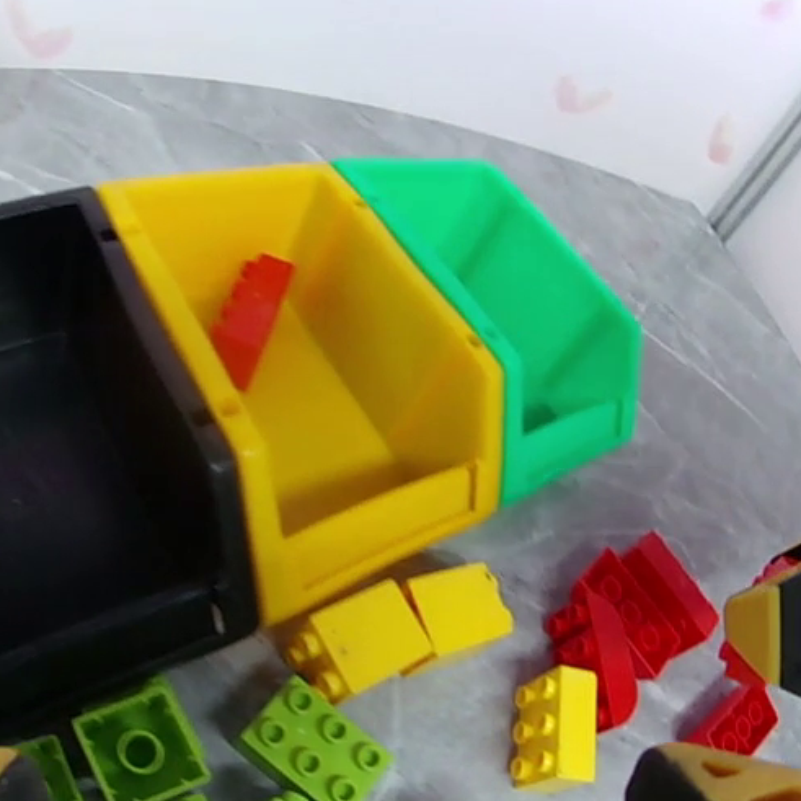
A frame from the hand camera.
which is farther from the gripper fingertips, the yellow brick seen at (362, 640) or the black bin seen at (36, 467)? The black bin
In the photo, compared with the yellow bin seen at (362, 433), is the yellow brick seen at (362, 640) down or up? Down
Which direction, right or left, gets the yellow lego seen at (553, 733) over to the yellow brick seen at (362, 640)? Left
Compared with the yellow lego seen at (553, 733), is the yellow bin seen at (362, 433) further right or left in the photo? Left
